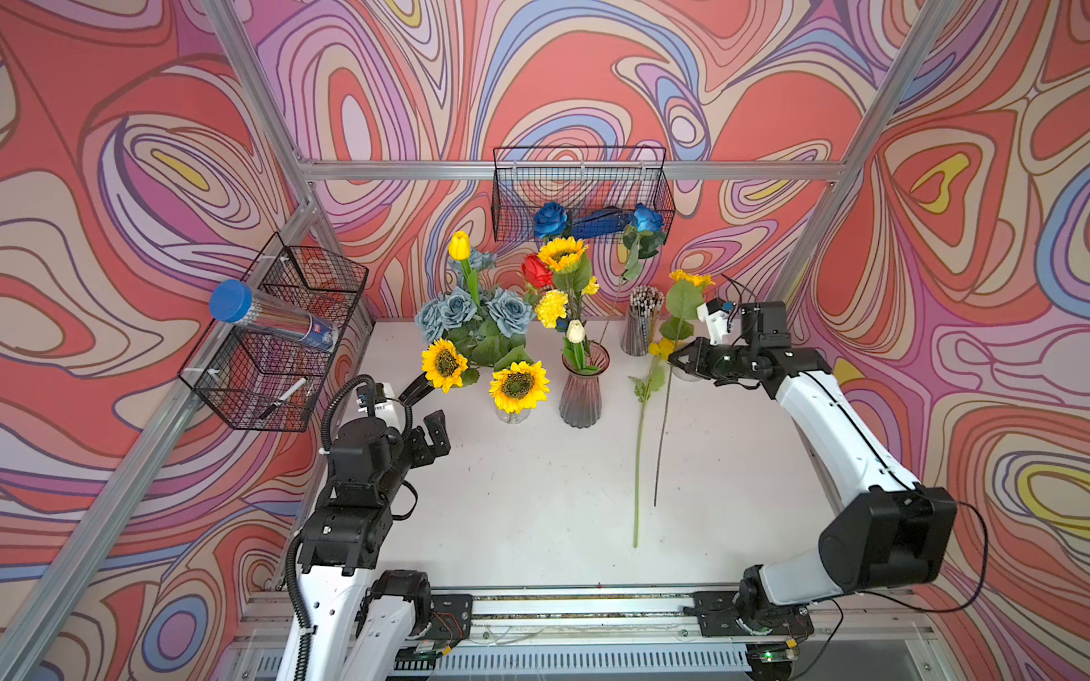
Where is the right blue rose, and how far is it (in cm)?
(644, 236), 77.6 cm
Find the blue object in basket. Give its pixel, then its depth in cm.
(608, 221), 90.8 cm
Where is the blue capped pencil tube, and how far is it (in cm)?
(233, 300), 64.0 cm
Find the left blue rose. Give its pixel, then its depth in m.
(550, 219), 0.755 m
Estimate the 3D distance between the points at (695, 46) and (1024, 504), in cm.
90.0
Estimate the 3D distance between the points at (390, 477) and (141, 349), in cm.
38.4
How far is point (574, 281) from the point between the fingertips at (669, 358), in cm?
24.7
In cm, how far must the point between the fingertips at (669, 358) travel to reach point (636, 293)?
25.5
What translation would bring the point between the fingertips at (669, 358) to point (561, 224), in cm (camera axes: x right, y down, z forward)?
-21.8, -24.4, -6.8
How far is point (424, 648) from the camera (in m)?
0.713
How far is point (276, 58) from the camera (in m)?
0.761
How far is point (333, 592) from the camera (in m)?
0.437
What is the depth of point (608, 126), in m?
0.876
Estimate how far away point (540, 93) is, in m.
0.828
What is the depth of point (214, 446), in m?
0.700
